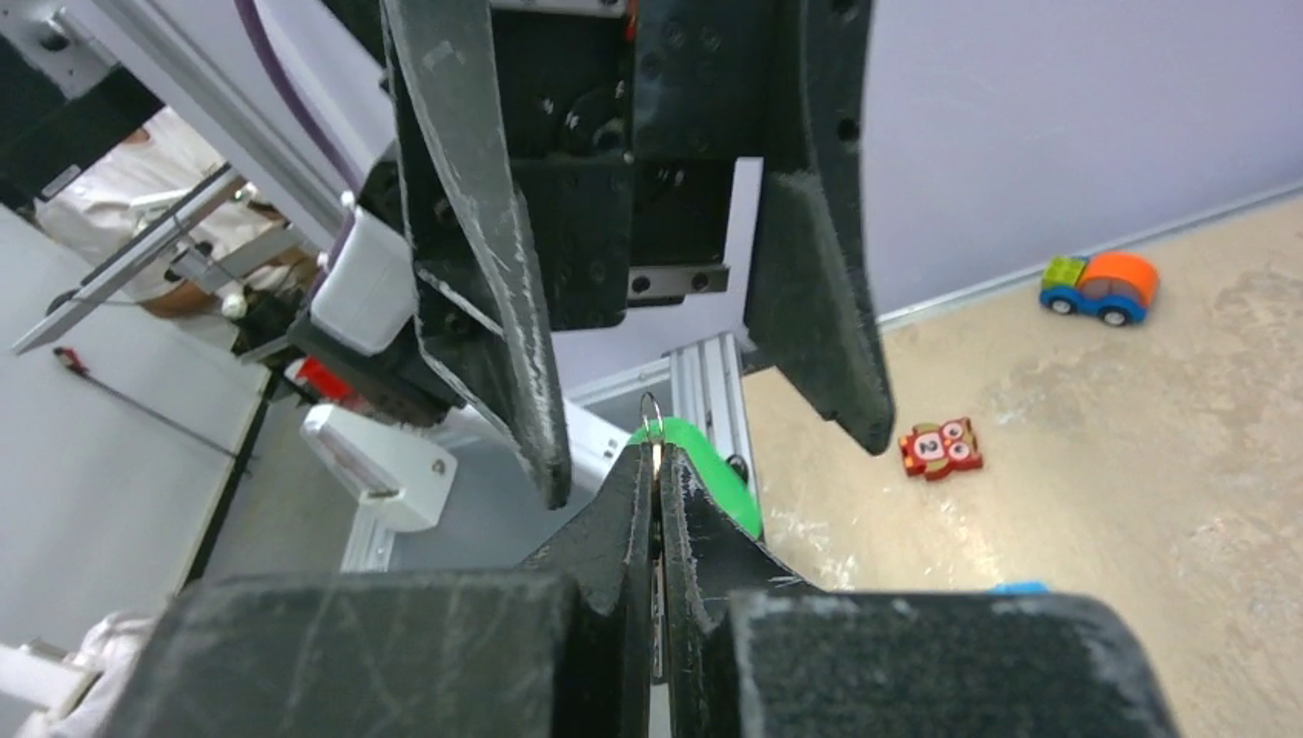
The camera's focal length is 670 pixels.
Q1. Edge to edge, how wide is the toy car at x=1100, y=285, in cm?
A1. It measures about 6.2 cm.

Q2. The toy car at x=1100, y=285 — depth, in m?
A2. 0.640 m.

